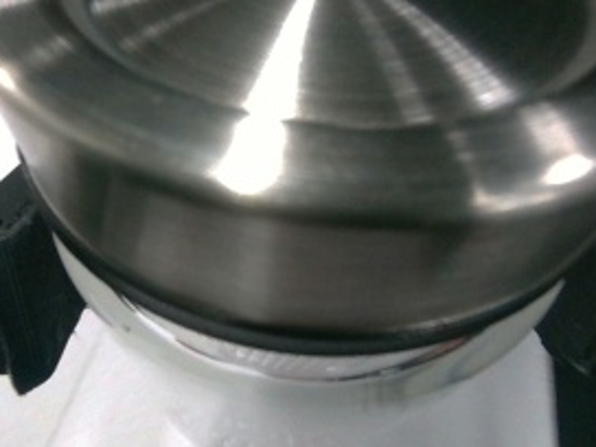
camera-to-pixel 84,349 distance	0.197 m
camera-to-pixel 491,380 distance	0.223 m
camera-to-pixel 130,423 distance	0.186 m
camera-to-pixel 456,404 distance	0.214 m
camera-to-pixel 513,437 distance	0.211 m
